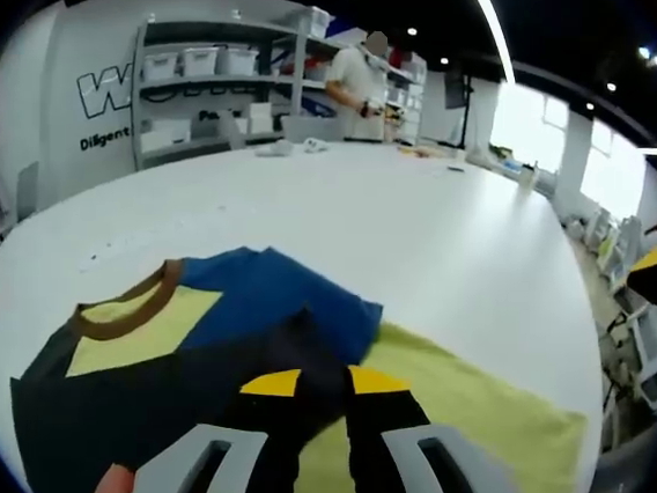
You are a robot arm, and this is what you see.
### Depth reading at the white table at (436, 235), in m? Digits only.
0.361

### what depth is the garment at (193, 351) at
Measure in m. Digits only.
0.148

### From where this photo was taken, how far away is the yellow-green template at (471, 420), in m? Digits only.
0.116

